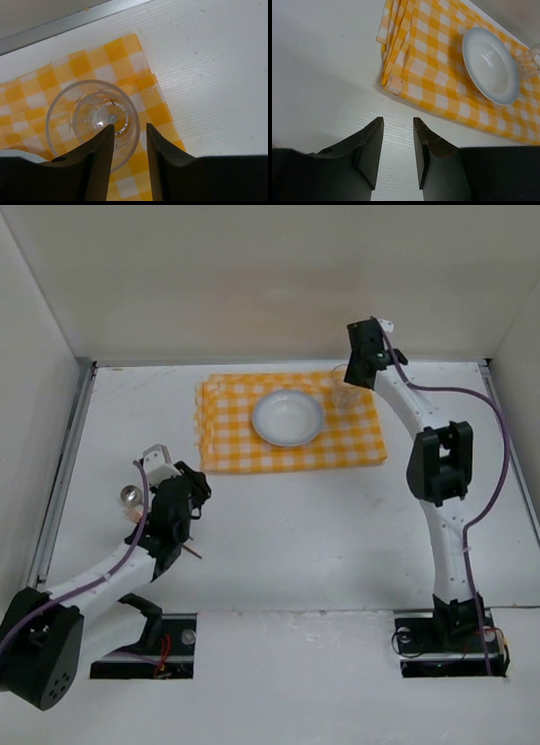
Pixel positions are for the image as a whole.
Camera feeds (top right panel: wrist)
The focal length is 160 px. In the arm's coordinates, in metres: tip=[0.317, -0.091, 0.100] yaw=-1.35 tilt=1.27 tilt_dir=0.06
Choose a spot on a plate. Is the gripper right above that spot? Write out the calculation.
Plate: at (489, 65)
Where the gripper would land: (372, 134)
Error right in the image ≈ 0.263 m
Error up in the image ≈ 0.176 m
Image right, in the arm's axes = (cos(yaw), sin(yaw)) = (cos(-1.35), sin(-1.35)) = (0.219, -0.976)
Image up, in the arm's axes = (-sin(yaw), cos(yaw)) = (0.976, 0.219)
Move = error right * image right + error up * image up = 0.263 * (0.219, -0.976) + 0.176 * (0.976, 0.219) = (0.229, -0.218) m
Target = tip + move = (0.317, -0.091) + (0.229, -0.218) = (0.546, -0.309) m
Distance to move = sqrt(0.229^2 + (-0.218)^2) = 0.316 m
Lined up (within 0.02 m)? 0.316 >= 0.02, so no
